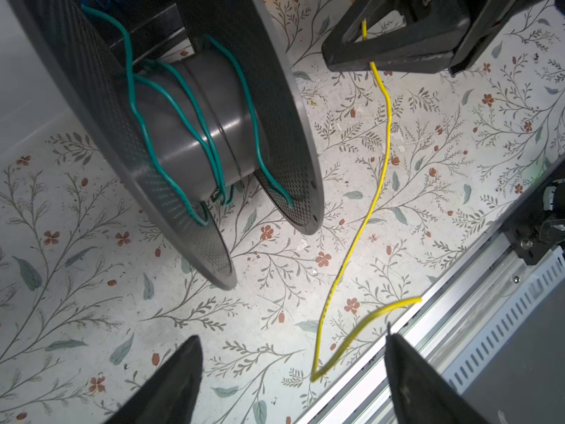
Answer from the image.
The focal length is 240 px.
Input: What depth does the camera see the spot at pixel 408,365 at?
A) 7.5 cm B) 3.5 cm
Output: A
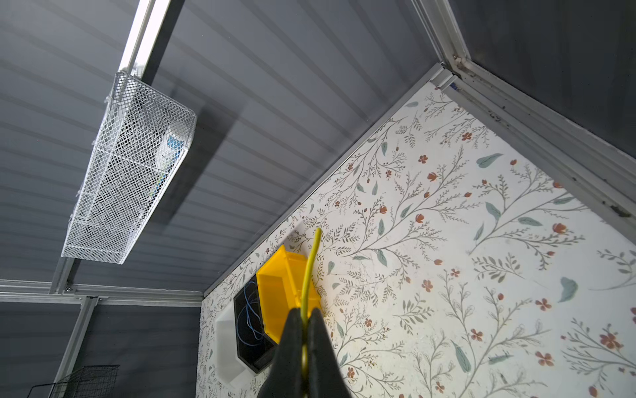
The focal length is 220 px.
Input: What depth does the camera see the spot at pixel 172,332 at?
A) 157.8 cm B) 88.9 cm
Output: B
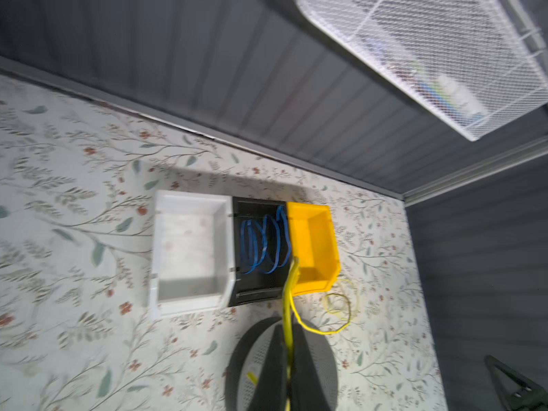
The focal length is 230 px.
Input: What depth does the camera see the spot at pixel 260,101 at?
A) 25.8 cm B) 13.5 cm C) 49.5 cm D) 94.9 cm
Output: C
